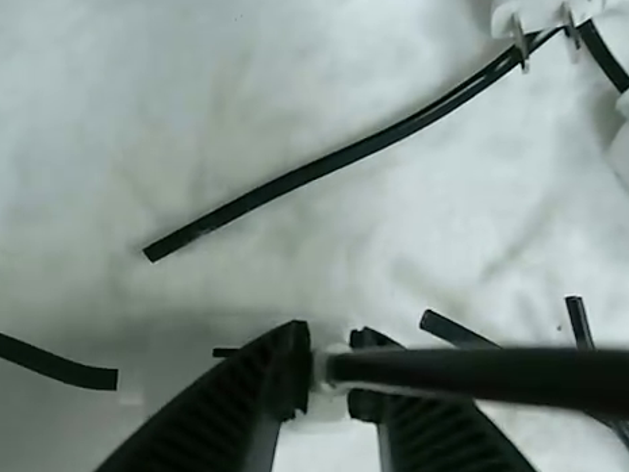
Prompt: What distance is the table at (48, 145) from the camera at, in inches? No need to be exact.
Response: 5 inches

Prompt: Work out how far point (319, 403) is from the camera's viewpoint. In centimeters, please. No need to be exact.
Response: 13 centimeters

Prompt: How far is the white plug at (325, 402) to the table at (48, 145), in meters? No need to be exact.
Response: 0.08 meters

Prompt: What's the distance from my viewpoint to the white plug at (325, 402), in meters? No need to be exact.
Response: 0.13 meters

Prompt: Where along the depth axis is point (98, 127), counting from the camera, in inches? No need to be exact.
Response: 5 inches

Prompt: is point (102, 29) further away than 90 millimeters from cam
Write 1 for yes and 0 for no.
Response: 1

